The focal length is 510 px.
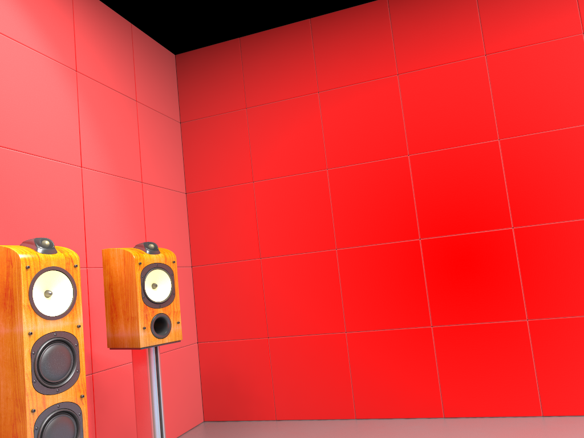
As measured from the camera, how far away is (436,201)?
2913 mm

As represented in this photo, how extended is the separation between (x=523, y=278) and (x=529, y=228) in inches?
10.6

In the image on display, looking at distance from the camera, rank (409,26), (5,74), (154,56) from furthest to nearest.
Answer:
(154,56)
(409,26)
(5,74)

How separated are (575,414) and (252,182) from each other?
223 cm

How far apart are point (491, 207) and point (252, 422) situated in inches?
75.5

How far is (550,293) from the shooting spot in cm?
269

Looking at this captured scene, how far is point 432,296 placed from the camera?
2.88 meters

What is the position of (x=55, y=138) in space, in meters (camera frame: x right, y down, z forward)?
(-1.11, -0.37, 2.36)

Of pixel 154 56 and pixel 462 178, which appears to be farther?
pixel 154 56

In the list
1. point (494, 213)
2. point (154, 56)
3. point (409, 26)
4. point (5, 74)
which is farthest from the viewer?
point (154, 56)

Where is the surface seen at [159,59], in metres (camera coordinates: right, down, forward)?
(-0.88, -1.06, 3.36)

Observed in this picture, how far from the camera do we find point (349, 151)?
310 centimetres

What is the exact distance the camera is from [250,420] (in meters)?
3.16

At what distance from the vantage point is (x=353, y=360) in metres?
2.99

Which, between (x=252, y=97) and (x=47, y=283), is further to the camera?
(x=252, y=97)

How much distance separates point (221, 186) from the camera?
336 centimetres

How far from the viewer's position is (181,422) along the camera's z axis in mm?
3023

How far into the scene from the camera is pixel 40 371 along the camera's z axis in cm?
147

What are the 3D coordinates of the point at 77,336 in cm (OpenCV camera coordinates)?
(-67, 37, 159)

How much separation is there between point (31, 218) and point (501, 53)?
2.58m

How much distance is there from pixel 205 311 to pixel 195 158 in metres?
1.03

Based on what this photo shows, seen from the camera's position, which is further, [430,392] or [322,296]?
[322,296]

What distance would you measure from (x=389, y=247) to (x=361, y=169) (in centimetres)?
50
